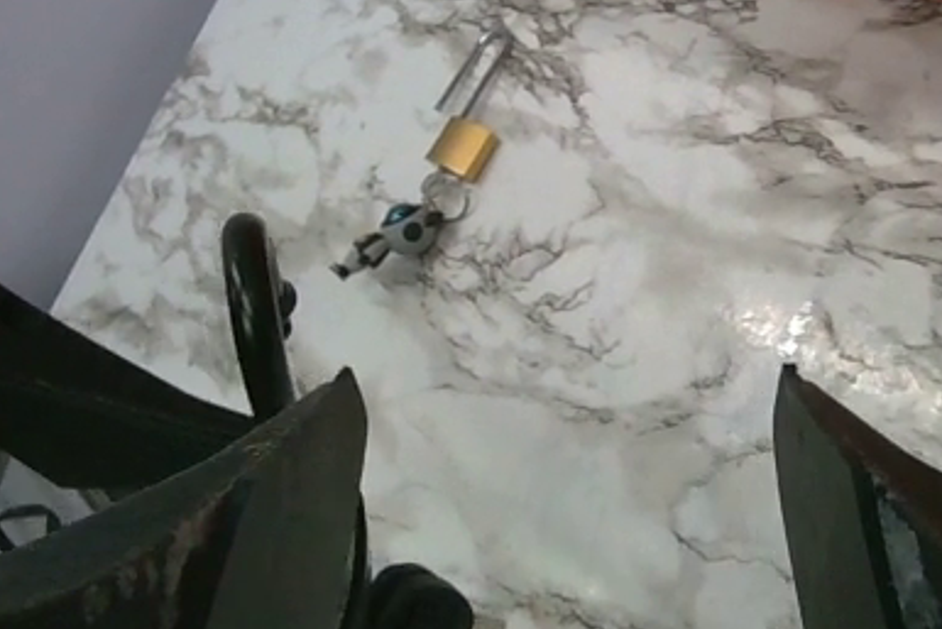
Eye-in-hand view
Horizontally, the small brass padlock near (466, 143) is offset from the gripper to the left.
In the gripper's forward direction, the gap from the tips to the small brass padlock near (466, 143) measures 27.3 cm.
